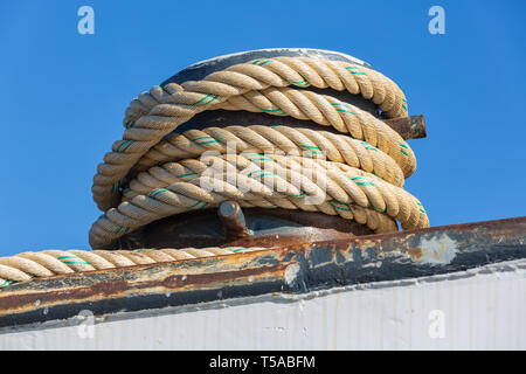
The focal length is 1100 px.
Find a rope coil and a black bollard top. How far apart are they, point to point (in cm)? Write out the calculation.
Rope coil: pixel (270, 97), depth ≈ 148.6 cm
Black bollard top: pixel (253, 55), depth ≈ 154.0 cm
Difference across the image ≈ 6.8 cm
Depth difference = 154.0 - 148.6 = 5.4 cm
Straight-line distance = sqrt(difference across the image^2 + depth difference^2) = sqrt(6.8^2 + 5.4^2) = 8.7 cm
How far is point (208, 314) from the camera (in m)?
1.158
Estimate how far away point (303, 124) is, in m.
1.510
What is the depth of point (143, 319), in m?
1.168
